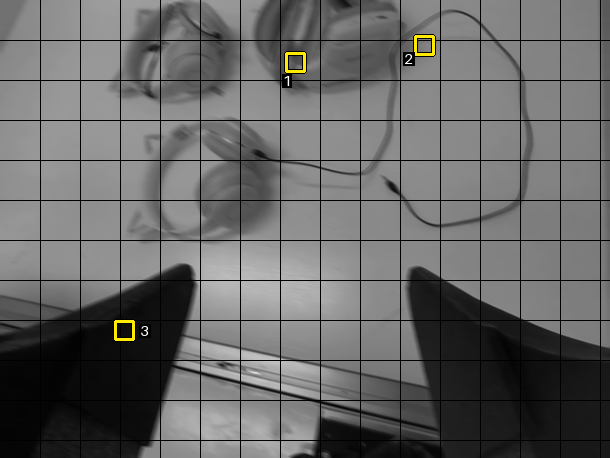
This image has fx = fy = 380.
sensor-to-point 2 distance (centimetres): 55.0
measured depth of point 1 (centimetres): 56.1
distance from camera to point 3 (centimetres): 9.6
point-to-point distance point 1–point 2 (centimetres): 19.4
